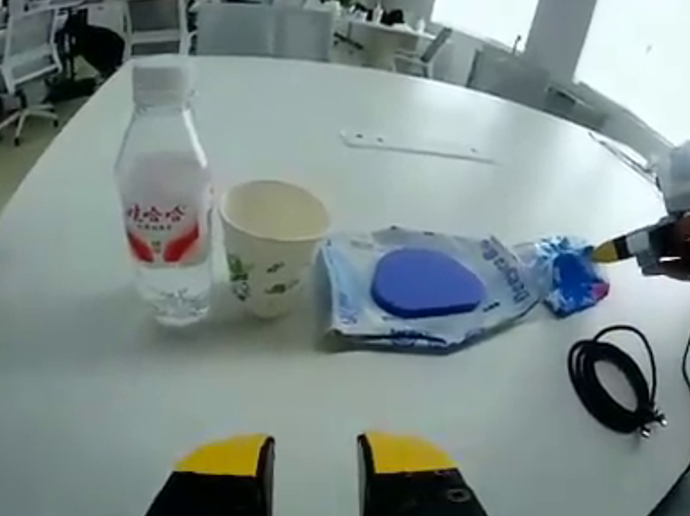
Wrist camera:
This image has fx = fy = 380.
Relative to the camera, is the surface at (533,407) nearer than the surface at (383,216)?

yes

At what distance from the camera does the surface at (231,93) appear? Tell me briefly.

Somewhere near 650 millimetres.

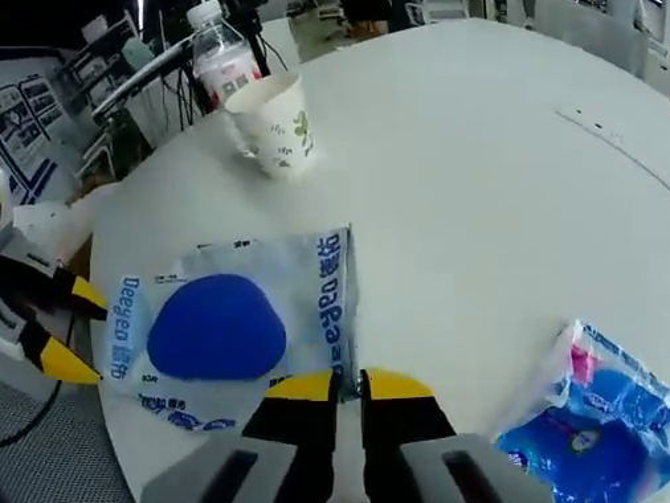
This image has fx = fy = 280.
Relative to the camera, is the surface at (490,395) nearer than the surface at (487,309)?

yes

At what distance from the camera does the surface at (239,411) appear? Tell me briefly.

Somewhere near 134 millimetres.

